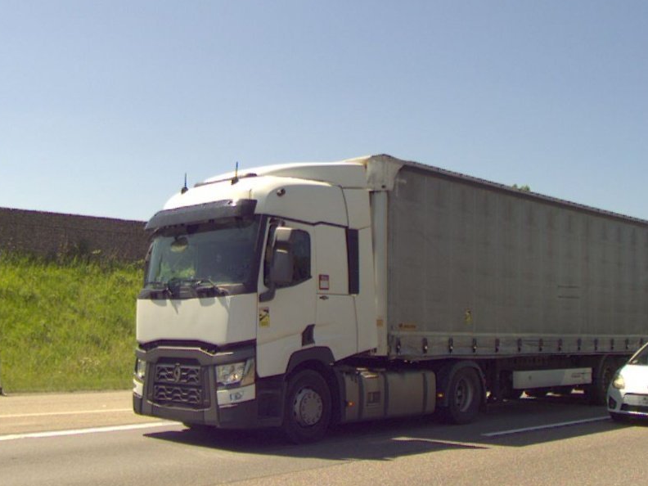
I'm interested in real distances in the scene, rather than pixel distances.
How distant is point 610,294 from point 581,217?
6.55ft

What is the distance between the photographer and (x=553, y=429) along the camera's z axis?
42.3ft

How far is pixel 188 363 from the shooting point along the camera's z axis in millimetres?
10590

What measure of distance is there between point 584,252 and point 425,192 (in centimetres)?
560

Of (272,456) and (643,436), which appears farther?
(643,436)

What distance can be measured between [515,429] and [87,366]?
48.4 feet

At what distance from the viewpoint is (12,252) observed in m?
28.0

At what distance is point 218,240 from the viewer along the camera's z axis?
12.6 m

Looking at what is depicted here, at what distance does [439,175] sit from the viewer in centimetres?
1328

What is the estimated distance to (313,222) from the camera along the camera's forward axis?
1110 cm

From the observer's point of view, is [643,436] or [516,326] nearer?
[643,436]

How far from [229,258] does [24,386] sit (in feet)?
31.0

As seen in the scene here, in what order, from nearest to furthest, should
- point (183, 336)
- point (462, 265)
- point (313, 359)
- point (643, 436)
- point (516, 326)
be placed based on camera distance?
point (183, 336) → point (313, 359) → point (643, 436) → point (462, 265) → point (516, 326)

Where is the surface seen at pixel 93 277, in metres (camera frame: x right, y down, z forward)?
(-8.41, 1.17, 28.94)

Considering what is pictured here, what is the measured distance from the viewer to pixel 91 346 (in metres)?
25.2

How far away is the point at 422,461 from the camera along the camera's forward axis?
943 centimetres

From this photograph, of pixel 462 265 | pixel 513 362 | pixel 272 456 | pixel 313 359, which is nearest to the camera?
pixel 272 456

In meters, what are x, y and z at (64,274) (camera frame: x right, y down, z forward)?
(-9.30, 1.02, 28.22)

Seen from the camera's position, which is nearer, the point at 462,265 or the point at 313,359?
the point at 313,359

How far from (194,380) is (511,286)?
6.69 meters

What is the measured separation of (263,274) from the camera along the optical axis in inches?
447

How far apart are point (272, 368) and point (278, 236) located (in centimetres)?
162

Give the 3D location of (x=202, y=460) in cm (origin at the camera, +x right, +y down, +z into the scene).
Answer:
(-138, 239, 907)
